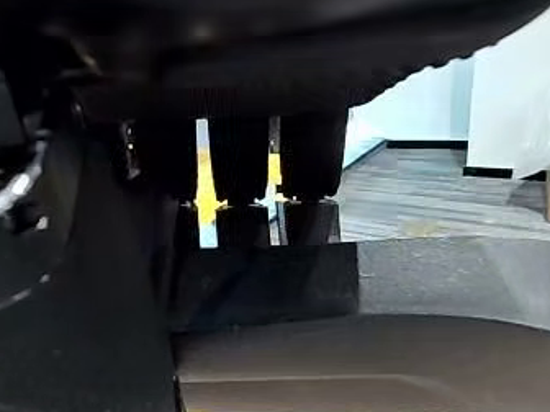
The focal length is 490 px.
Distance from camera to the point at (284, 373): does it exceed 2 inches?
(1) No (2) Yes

2

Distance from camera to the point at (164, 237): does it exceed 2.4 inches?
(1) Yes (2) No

1

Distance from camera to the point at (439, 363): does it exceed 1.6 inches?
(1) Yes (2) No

1

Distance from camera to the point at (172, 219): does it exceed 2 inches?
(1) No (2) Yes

2

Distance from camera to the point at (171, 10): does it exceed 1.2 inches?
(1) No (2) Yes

2

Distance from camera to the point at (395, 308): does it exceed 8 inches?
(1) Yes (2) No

2

